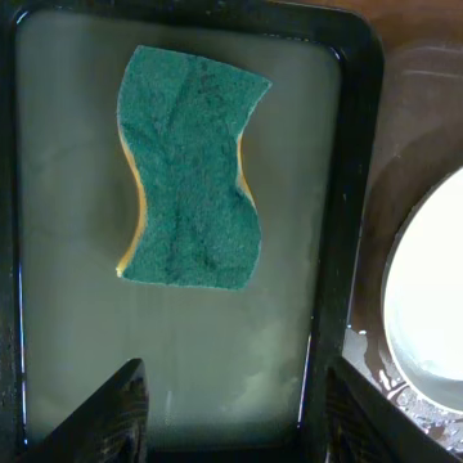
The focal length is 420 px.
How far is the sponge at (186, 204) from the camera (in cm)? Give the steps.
True span ≈ 11.4 cm
Edge pixels: (181, 286), (196, 56)
Span in pixels = sqrt((196 - 181)^2 + (286 - 56)^2) = 230 px
Distance from the camera = focal length * true span / span in pixels = 420 * 11.4 / 230 = 20.8 cm
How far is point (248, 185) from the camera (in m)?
0.244
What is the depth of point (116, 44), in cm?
21.6
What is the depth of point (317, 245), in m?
0.259
